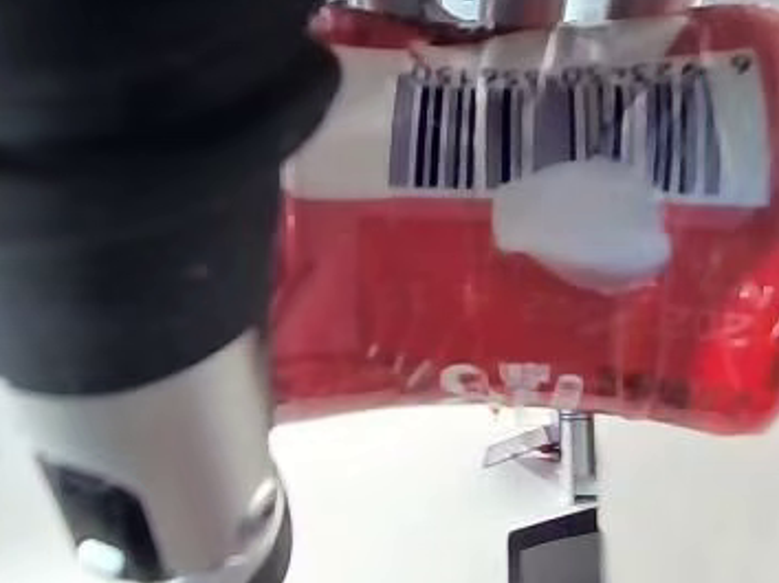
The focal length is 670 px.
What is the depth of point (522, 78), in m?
0.103
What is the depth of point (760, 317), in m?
0.095
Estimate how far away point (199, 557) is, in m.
0.076
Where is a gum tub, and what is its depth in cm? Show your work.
Position in the image: (573, 243)
Edge pixels: (551, 406), (565, 28)
Size in the image = sqrt((565 - 551)**2 + (406 - 28)**2) = 378 px
Actual size ~ 5.9 cm
Distance from the camera = focal length * actual size / size in the image = 670 * 5.9 / 378 = 10.5 cm
